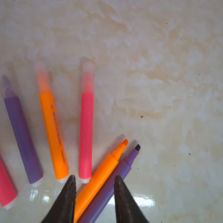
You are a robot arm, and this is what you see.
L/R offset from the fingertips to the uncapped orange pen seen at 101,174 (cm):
right 1.0
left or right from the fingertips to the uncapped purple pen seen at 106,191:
right
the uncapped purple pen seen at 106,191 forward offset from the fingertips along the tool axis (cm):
3.0
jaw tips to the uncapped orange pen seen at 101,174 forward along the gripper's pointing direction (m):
0.038
